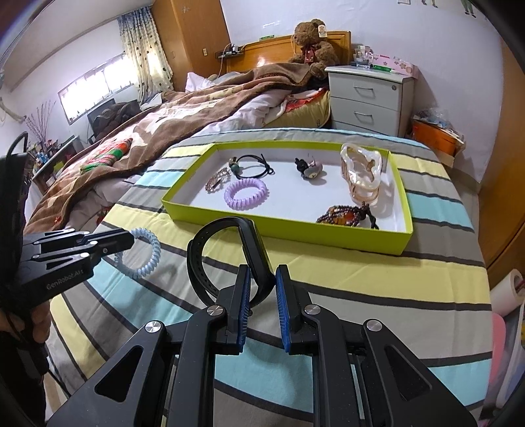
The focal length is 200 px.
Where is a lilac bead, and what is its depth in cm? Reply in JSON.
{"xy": [236, 203], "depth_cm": 23.6}
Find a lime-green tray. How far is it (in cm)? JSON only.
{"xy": [389, 242], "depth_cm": 14.9}
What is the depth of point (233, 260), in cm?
19.4
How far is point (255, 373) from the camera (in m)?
0.118
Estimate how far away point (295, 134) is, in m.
0.362
